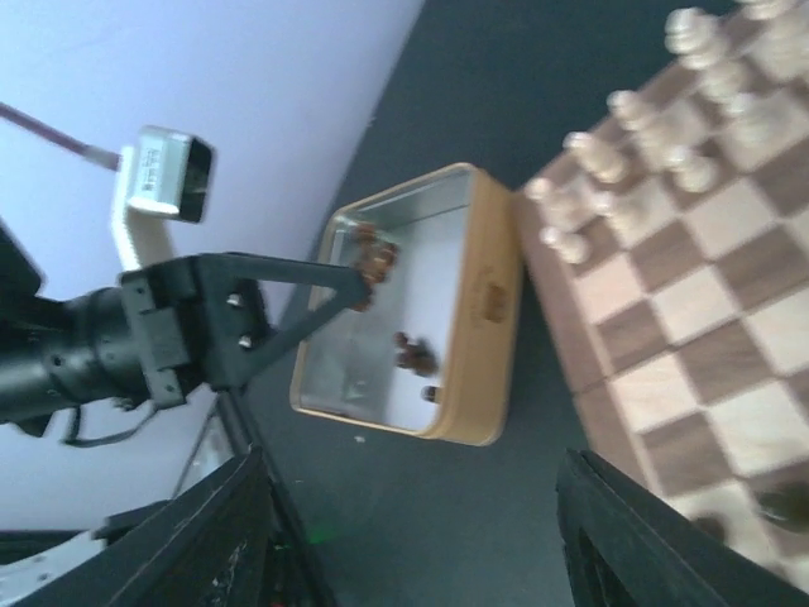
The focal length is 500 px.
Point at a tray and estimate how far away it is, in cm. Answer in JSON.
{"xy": [459, 278], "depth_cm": 30.2}
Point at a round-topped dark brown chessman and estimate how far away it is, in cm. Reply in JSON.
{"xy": [427, 392], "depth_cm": 33.2}
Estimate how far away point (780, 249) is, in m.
0.202
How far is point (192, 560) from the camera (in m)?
0.062
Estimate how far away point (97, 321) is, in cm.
24.1
